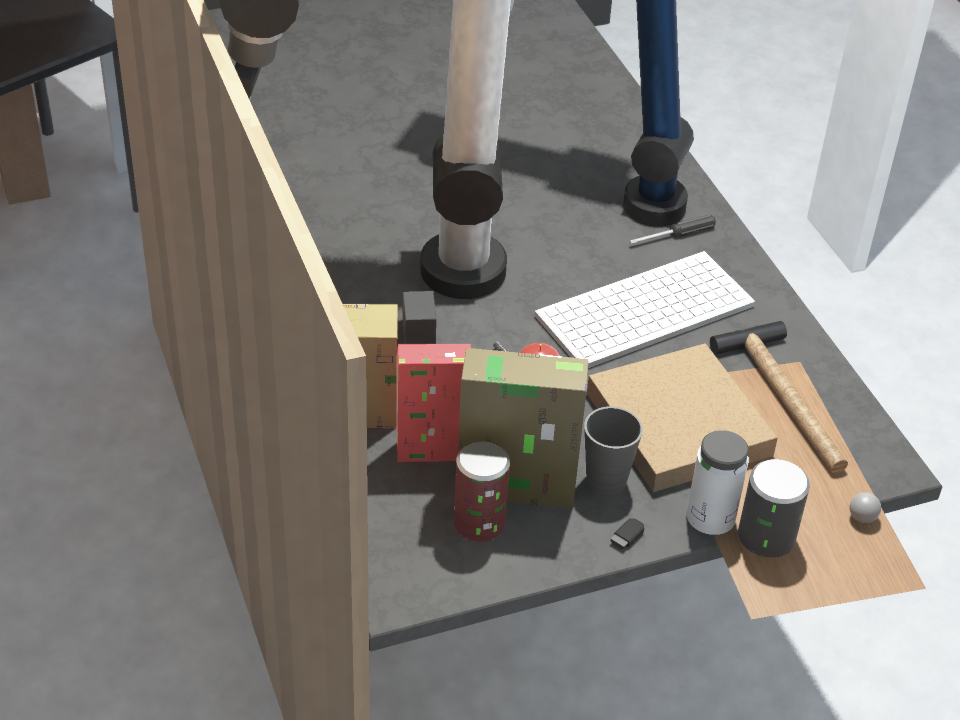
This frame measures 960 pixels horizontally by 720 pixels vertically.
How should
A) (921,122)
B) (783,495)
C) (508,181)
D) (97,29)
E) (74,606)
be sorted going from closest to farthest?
(783,495) → (508,181) → (74,606) → (97,29) → (921,122)

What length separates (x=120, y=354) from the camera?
3382 millimetres

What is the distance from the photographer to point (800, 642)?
291.5cm

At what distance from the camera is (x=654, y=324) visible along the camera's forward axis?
2389 mm

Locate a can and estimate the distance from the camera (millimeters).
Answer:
[773, 508], 2033 millimeters

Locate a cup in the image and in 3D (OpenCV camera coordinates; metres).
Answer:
(610, 448), at (0.164, 0.111, 2.089)

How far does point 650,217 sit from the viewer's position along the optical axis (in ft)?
8.424

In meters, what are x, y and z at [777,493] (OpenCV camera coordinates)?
(0.364, 0.163, 2.030)

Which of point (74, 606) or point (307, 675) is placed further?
point (74, 606)

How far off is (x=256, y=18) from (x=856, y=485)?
0.985m

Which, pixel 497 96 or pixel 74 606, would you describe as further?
pixel 74 606

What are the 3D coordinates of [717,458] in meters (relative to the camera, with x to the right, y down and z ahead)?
(0.291, 0.121, 2.034)

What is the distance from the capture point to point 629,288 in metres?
2.446

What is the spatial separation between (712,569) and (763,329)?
77.9 centimetres

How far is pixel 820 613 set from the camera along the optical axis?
296.4 cm

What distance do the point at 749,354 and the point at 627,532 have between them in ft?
1.333

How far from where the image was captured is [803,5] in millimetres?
4487

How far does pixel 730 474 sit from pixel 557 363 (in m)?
0.253

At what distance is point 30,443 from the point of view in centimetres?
319.1
